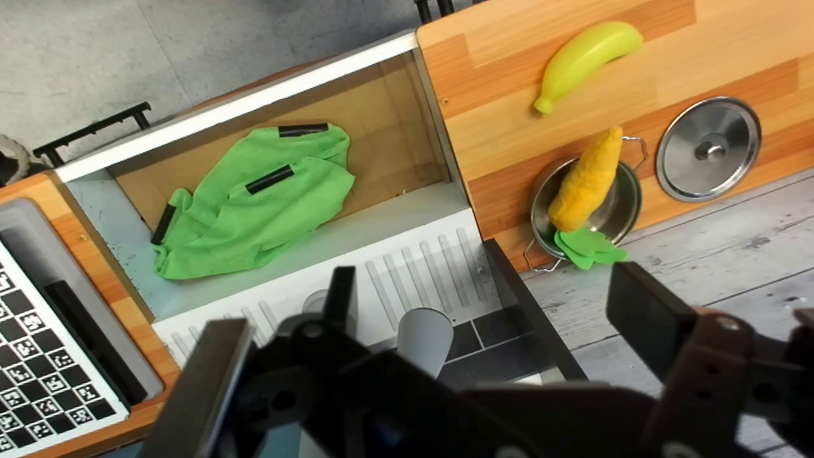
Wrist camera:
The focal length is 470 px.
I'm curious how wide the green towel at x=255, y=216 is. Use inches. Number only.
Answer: 4.4
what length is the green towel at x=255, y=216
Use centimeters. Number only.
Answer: 25.0
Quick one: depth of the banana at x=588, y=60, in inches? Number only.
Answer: 13.8
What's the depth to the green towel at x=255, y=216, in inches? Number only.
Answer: 19.0
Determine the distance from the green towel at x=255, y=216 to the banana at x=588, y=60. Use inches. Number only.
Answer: 13.4
